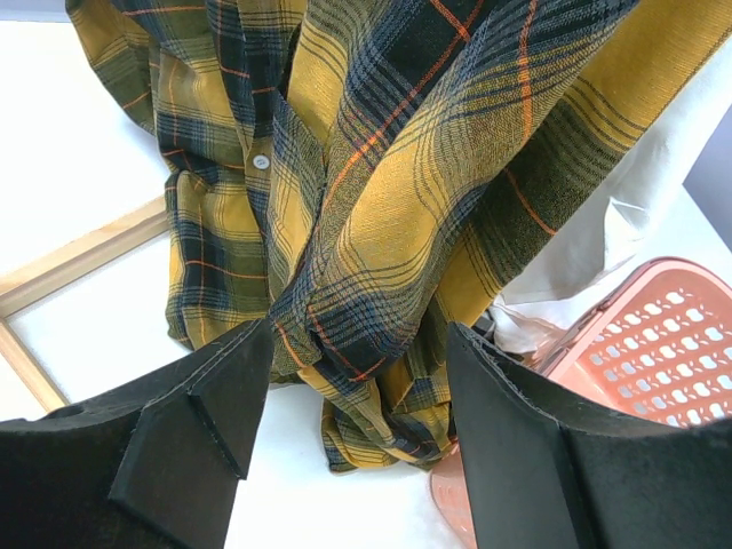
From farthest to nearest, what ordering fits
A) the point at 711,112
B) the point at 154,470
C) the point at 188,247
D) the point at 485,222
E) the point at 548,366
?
the point at 188,247 → the point at 548,366 → the point at 711,112 → the point at 485,222 → the point at 154,470

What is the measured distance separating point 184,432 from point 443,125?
0.09 metres

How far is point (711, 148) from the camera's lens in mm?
739

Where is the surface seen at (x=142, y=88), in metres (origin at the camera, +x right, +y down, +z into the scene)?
(-0.207, -0.172, 0.401)

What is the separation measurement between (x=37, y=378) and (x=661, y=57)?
41.8 cm

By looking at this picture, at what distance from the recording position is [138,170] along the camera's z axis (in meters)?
0.44

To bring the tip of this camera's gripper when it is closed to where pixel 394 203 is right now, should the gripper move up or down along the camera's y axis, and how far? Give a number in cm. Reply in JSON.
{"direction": "up", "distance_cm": 3.9}

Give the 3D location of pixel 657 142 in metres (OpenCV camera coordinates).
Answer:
(0.165, -0.079, 0.256)

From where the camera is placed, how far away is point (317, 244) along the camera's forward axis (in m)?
0.17

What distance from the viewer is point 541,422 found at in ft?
0.22

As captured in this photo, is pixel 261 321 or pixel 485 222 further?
pixel 485 222

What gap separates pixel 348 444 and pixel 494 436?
30.2cm

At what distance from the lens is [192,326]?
36.0 cm

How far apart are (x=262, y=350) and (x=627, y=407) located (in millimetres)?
480

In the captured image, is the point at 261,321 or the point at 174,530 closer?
the point at 174,530

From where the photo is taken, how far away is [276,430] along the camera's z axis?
379 millimetres

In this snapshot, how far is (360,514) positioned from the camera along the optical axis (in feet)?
1.22

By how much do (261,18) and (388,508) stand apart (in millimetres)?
372

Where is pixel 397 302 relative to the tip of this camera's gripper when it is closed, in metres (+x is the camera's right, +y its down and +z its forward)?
(0.014, -0.008, 0.010)

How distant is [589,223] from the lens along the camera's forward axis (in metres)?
0.30

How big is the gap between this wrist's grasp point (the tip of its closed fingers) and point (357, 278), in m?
0.02

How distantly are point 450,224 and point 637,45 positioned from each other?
0.07 m

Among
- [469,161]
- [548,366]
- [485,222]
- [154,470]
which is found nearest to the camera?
[154,470]

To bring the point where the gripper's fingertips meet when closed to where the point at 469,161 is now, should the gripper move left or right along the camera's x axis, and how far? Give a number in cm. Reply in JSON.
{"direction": "right", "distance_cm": 3.1}

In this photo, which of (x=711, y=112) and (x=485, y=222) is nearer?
(x=485, y=222)

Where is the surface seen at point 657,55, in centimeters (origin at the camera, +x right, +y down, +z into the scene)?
(7.3, -5.7, 11.3)

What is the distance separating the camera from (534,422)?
0.07 metres
